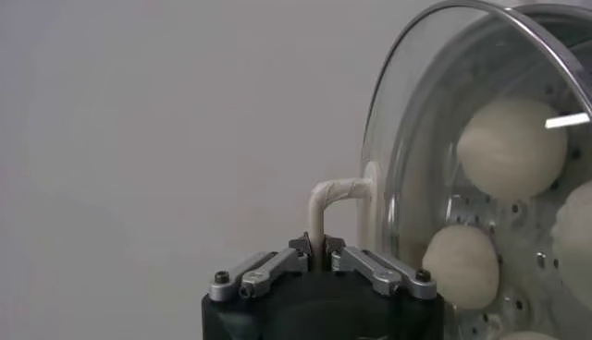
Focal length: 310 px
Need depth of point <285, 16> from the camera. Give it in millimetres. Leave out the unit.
476
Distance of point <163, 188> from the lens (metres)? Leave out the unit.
0.450
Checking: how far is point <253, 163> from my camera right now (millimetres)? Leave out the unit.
464
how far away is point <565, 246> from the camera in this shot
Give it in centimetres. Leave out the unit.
13.8
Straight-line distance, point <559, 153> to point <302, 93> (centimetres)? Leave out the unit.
34.2
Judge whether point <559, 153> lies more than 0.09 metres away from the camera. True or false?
true
